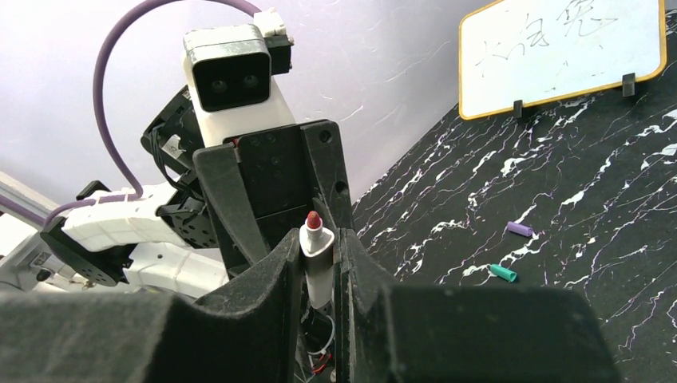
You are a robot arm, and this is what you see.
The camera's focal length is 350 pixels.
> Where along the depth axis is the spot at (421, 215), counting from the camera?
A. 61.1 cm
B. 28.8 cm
A
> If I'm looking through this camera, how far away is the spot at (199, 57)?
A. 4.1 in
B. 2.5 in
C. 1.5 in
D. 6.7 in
D
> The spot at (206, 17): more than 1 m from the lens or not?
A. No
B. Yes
A
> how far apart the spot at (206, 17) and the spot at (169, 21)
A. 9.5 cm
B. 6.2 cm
B
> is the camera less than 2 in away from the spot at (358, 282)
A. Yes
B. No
B
